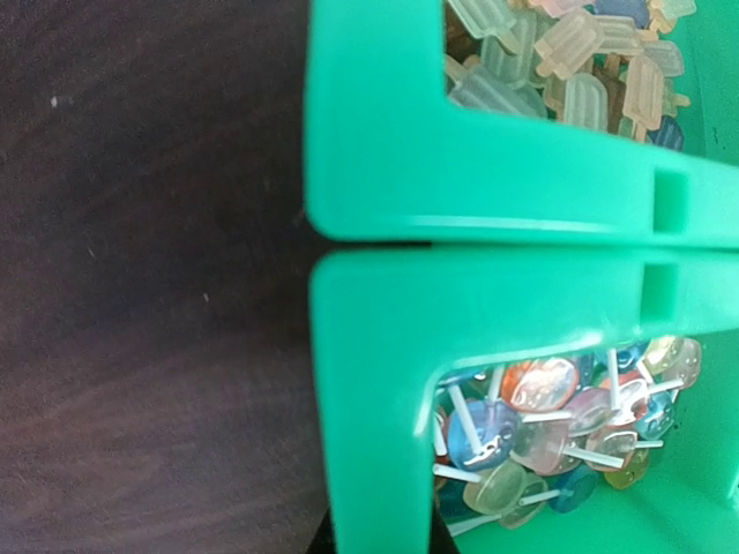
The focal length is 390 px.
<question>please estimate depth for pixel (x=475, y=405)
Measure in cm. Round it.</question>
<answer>About 10 centimetres from the camera.</answer>
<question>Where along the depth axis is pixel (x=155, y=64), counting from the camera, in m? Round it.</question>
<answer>About 0.09 metres from the camera.</answer>
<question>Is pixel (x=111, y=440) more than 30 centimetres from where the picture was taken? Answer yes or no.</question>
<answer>No</answer>
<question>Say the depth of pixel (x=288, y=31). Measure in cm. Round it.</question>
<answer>10 centimetres.</answer>
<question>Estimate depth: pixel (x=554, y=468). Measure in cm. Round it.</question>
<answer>Estimated at 12 centimetres.</answer>
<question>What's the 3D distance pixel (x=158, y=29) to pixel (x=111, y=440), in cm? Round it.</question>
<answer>Best guess: 15 centimetres.</answer>
